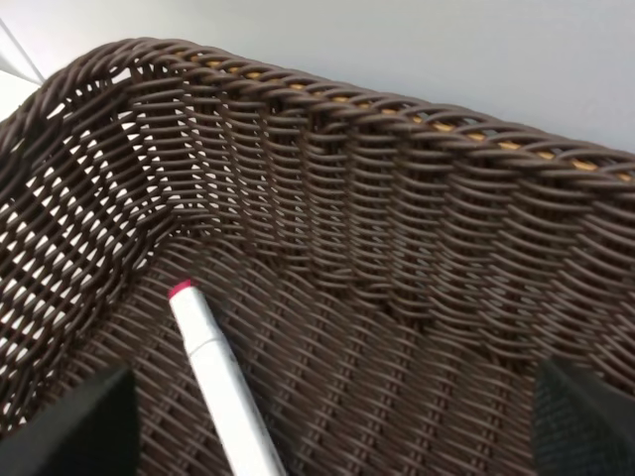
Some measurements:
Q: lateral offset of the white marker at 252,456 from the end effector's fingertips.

3.7 cm left

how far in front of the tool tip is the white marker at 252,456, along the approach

14.3 cm

